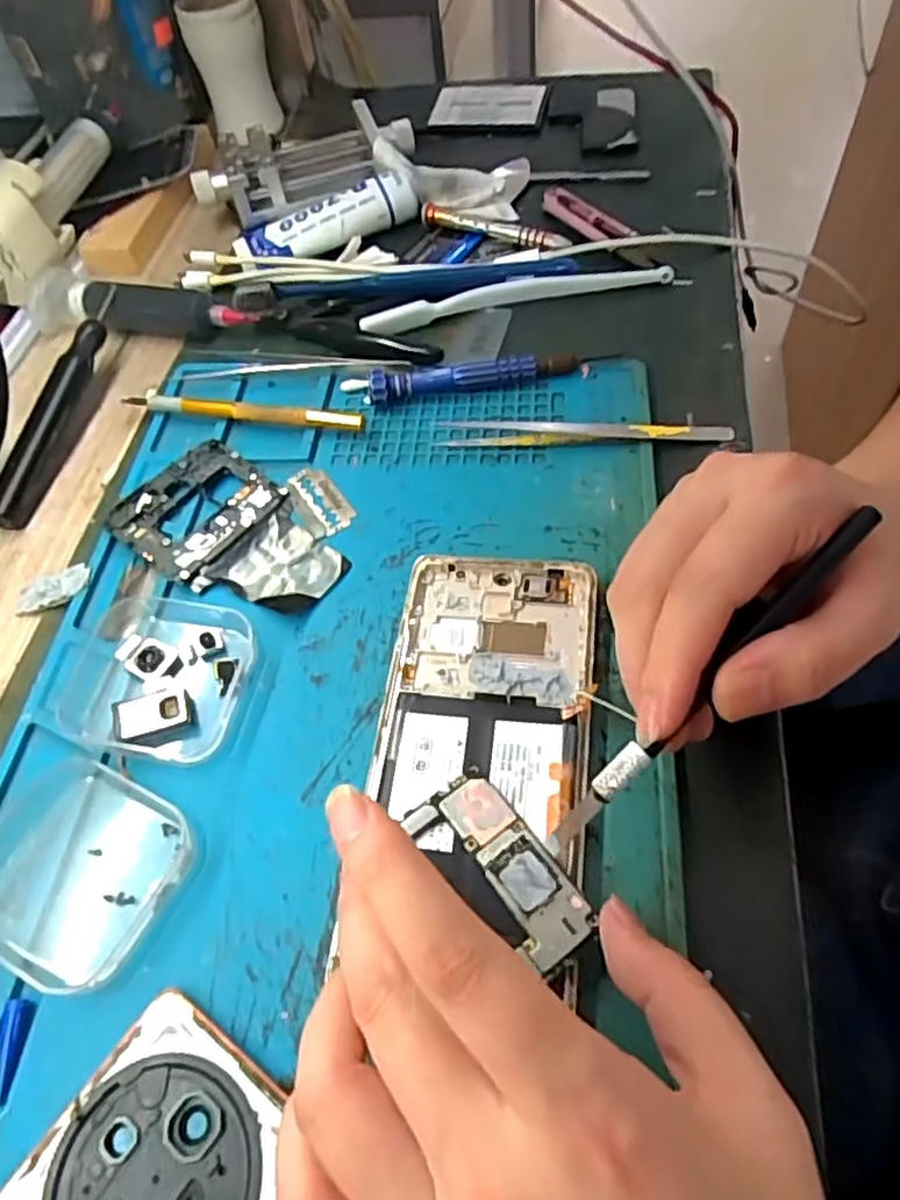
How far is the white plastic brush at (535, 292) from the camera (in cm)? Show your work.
Edge pixels: (358, 326), (668, 266)
Physical size across the view ≈ 17.0 cm
Size in the image = √((668 - 358)² + (326 - 266)²) = 316 px
Focal length ≈ 730 px
Depth = focal length × physical size / size in the image = 730 × 17.0 / 316 = 39.3 cm
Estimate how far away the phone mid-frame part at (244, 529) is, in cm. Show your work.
Edge pixels: (117, 505), (346, 573)
Physical size across the view ≈ 10.7 cm
Size in the image = √((346 - 117)² + (573 - 505)²) = 239 px
Depth = focal length × physical size / size in the image = 730 × 10.7 / 239 = 32.7 cm
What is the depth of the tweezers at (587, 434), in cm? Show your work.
Edge pixels: (443, 429), (733, 429)
Physical size across the view ≈ 13.1 cm
Size in the image = 733 - 443 = 290 px
Depth = focal length × physical size / size in the image = 730 × 13.1 / 290 = 33.0 cm
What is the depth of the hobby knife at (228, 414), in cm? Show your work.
Edge pixels: (123, 398), (365, 424)
Physical size across the view ≈ 12.0 cm
Size in the image = √((365 - 123)² + (424 - 398)²) = 243 px
Depth = focal length × physical size / size in the image = 730 × 12.0 / 243 = 36.0 cm
